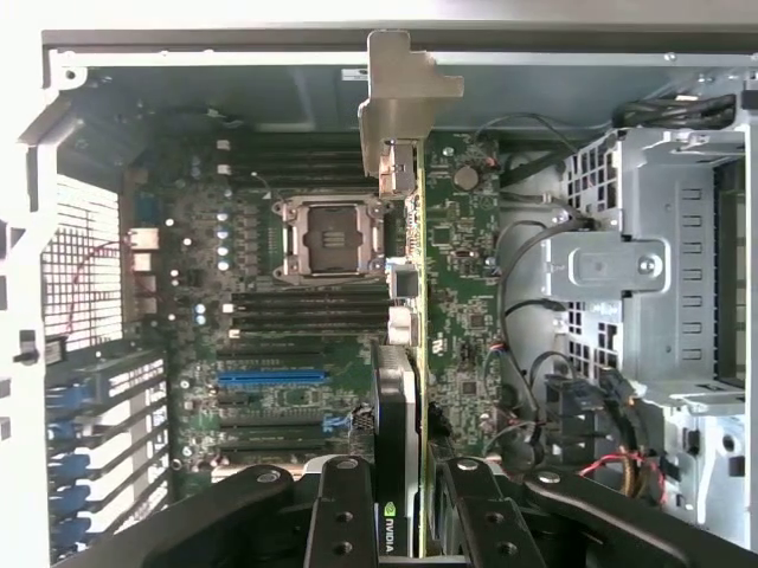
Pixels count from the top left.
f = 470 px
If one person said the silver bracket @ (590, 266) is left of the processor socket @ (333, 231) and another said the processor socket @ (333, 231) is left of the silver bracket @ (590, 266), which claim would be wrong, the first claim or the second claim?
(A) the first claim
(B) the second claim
A
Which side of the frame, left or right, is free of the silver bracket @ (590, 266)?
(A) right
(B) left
B
